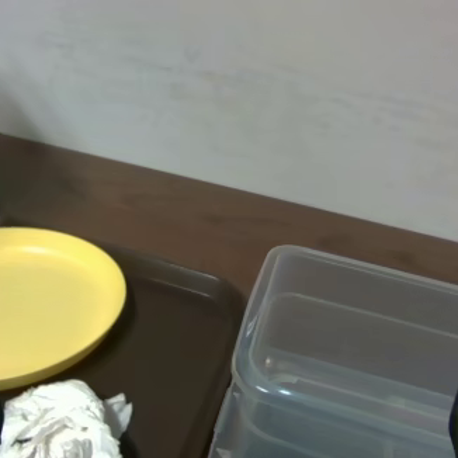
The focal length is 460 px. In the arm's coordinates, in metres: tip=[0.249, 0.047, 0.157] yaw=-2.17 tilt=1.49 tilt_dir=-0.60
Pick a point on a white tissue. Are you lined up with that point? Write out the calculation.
White tissue: at (58, 455)
Going straight down, the gripper lands: below the image
Gap right in the image: about -0.069 m
Gap up in the image: about 0.081 m
Image right, in the arm's axes = (cos(yaw), sin(yaw)) = (cos(-2.17), sin(-2.17)) = (-0.564, -0.826)
Image up, in the arm's axes = (-sin(yaw), cos(yaw)) = (0.826, -0.564)
Move = gap right * image right + gap up * image up = -0.069 * (-0.564, -0.826) + 0.081 * (0.826, -0.564) = (0.106, 0.011) m
Goal = tip + move = (0.249, 0.047) + (0.106, 0.011) = (0.355, 0.058) m
Length of the move = sqrt(0.106^2 + 0.011^2) = 0.107 m
Lined up (within 0.02 m)? 0.107 >= 0.02, so no
